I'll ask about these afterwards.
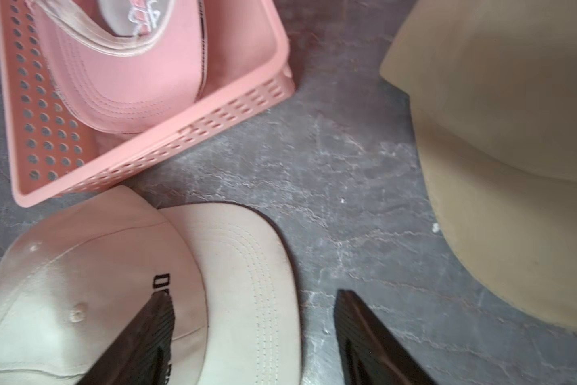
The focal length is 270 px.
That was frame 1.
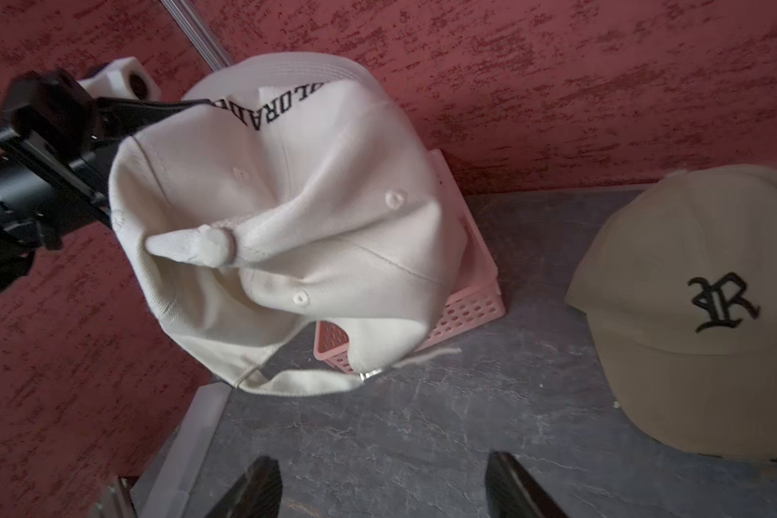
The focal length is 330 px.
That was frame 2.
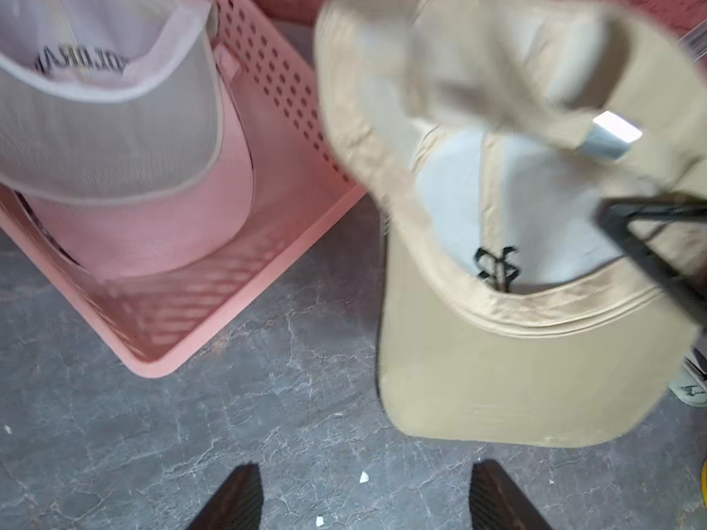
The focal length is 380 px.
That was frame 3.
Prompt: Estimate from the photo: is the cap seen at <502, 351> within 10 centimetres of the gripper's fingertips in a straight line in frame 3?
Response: no

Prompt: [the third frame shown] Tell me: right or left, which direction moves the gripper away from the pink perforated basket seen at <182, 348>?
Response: right

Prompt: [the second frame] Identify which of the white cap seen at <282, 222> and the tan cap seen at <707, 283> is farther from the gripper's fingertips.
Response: the tan cap

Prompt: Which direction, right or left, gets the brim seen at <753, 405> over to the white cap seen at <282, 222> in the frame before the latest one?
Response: left

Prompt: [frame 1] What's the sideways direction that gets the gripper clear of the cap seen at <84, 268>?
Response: right

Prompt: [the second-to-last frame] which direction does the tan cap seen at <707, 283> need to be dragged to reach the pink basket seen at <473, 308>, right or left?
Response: left

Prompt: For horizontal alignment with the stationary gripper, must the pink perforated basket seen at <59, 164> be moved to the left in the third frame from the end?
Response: no

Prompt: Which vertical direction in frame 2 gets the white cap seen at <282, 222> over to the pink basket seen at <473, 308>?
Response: down

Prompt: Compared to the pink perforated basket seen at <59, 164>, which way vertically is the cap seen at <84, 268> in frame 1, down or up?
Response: down

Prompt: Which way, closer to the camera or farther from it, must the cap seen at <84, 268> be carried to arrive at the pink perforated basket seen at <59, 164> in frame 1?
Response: farther

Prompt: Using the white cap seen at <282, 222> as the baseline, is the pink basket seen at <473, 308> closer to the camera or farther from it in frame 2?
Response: farther

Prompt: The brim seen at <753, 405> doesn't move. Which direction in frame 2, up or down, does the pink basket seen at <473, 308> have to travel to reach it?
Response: down

